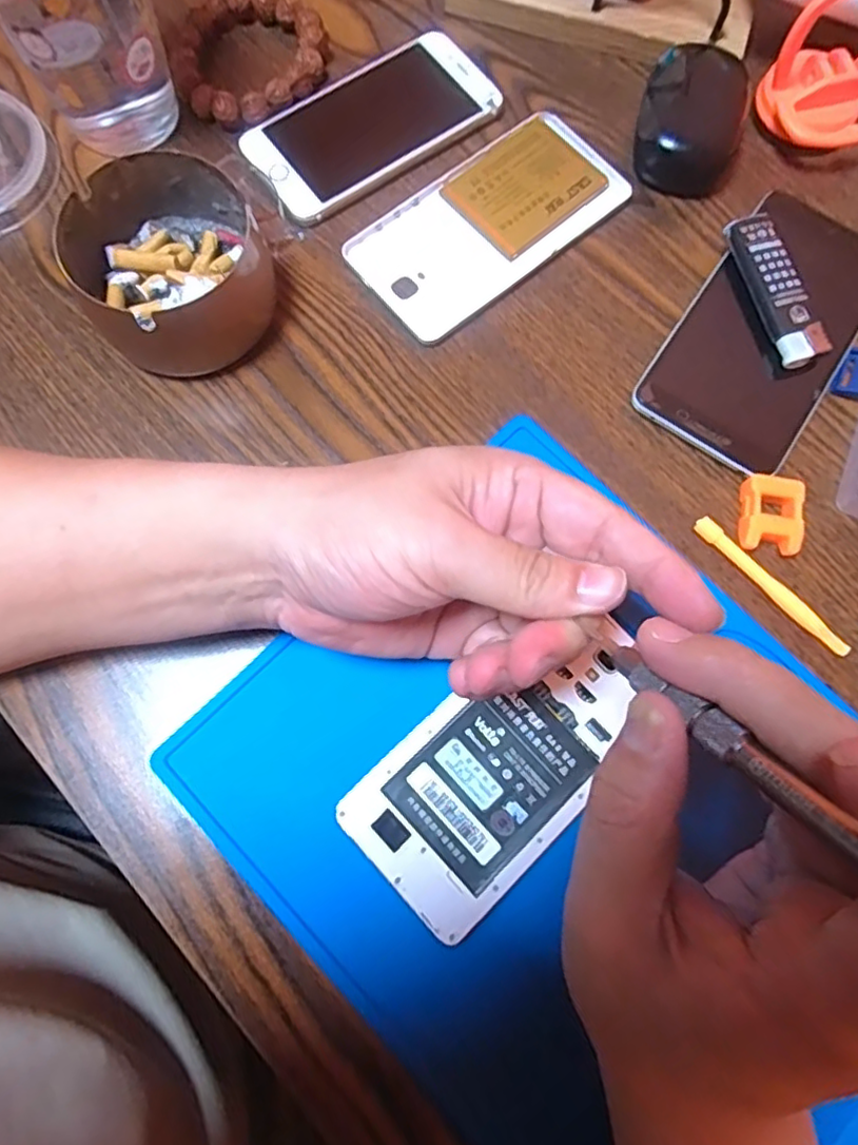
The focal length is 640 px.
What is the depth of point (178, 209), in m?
0.28
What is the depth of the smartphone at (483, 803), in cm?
26.8
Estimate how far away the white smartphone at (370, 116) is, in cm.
34.5
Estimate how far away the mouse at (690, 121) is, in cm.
34.2
